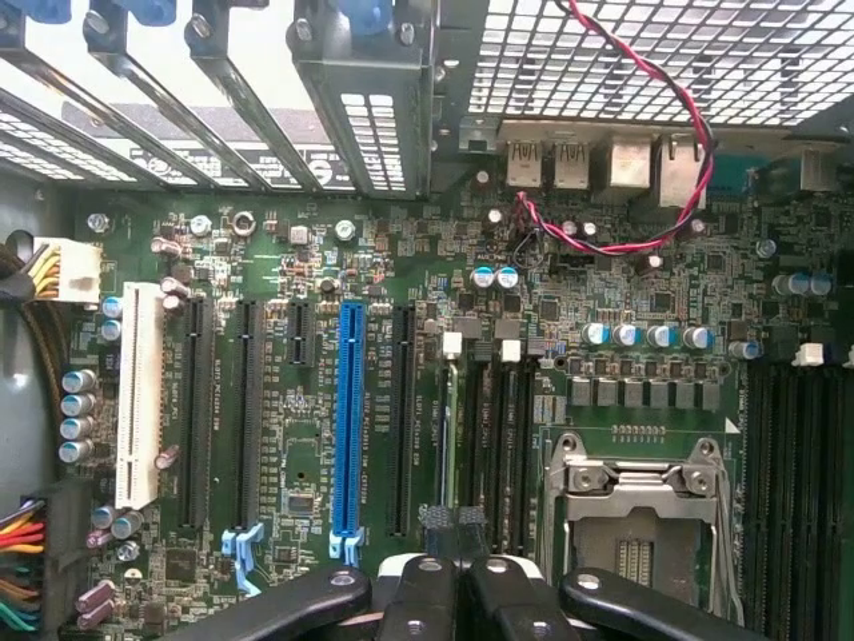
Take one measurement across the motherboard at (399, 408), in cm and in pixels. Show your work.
Physical span ≈ 30.8 cm
Opposite edges: (91, 414), (842, 401)
Apparent span = √((842 - 91)² + (414 - 401)²) = 751 px
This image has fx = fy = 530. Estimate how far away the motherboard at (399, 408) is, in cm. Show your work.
Depth = focal length × physical span / apparent span = 530 × 30.8 / 751 = 21.7 cm
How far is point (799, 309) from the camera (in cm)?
21.6
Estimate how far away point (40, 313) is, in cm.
20.0
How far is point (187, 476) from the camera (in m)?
0.21
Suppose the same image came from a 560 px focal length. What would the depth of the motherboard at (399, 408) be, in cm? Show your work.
Depth = focal length × physical span / apparent span = 560 × 30.8 / 751 = 23.0 cm
